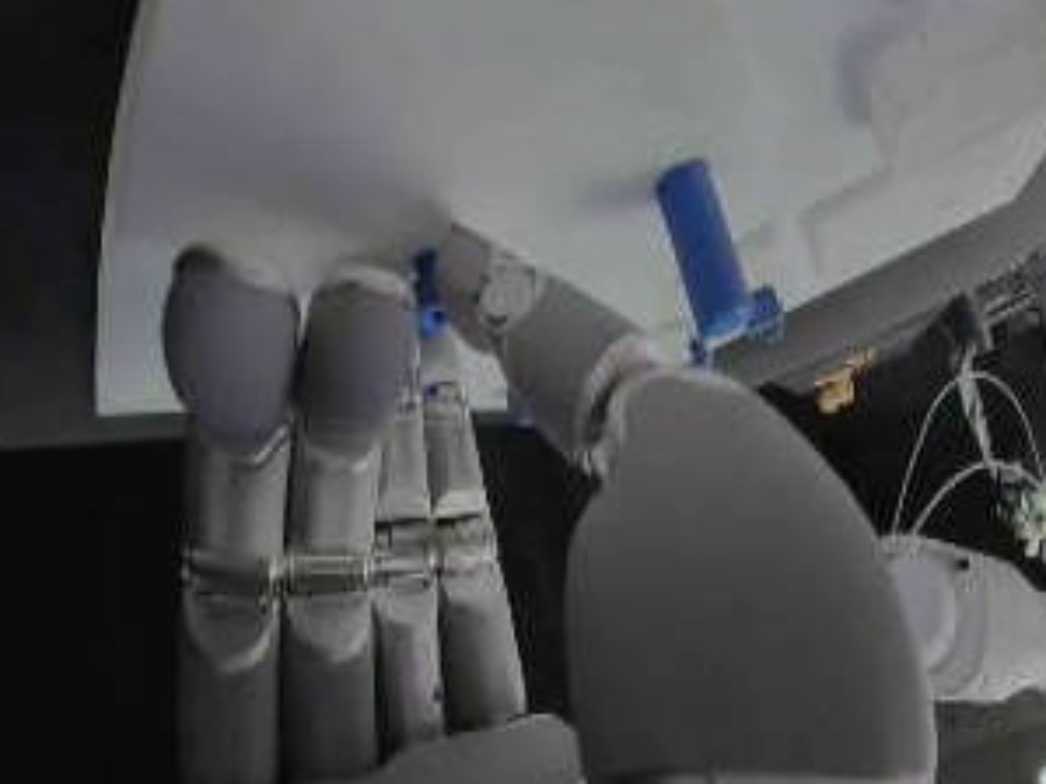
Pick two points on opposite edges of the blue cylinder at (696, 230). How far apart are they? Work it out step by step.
Physical size ~ 3.9 cm
Endpoints: (675, 169), (732, 334)
Size in pixels = sqrt((732 - 675)**2 + (334 - 169)**2) = 175 px
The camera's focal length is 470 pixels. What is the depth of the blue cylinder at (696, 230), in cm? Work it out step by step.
Distance = focal length * physical size / size in pixels = 470 * 3.9 / 175 = 10.5 cm
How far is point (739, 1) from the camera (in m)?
0.078
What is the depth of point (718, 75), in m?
0.097
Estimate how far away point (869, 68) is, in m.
0.098
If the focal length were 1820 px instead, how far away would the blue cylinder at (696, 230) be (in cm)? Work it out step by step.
Distance = focal length * physical size / size in pixels = 1820 * 3.9 / 175 = 40.6 cm
